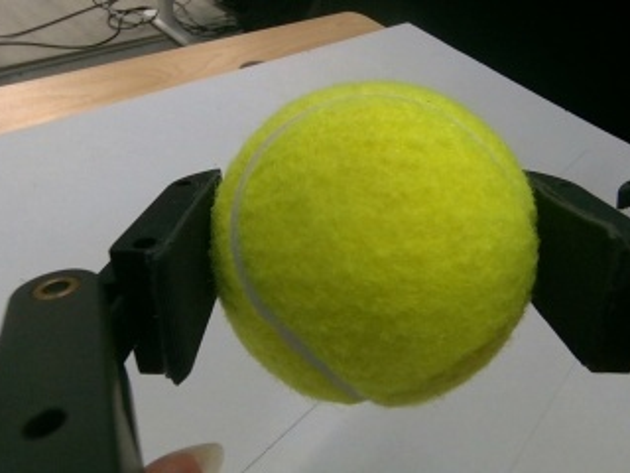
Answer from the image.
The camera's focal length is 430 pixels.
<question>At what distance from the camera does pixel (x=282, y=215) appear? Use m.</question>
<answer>0.081 metres.</answer>
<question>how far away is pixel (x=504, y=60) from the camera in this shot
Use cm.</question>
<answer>108.3 centimetres, roughly.</answer>
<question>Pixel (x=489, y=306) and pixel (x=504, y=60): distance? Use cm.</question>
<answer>Roughly 120.3 centimetres in a straight line.</answer>
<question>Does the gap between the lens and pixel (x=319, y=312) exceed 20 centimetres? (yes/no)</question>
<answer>No.</answer>
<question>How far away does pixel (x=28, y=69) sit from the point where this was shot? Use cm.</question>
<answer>I'd estimate 161.3 centimetres.</answer>
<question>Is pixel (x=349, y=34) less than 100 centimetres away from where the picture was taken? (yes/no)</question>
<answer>Yes.</answer>
